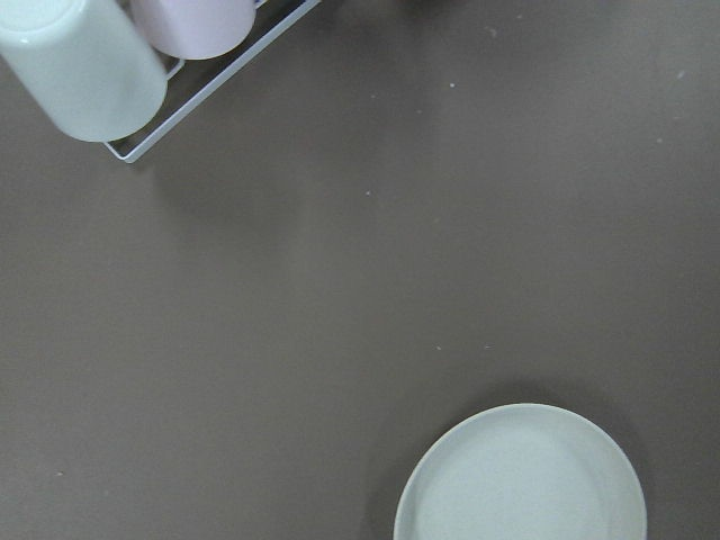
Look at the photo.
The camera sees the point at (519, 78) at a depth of 16.2 inches.
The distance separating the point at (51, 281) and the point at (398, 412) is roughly 11.3 inches.
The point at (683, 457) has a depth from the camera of 16.2 inches.
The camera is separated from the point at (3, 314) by 15.8 inches.
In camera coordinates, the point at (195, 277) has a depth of 15.9 inches.
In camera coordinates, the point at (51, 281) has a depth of 15.8 inches.
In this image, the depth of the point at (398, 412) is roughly 16.0 inches.
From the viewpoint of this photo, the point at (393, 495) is 16.0 inches away.
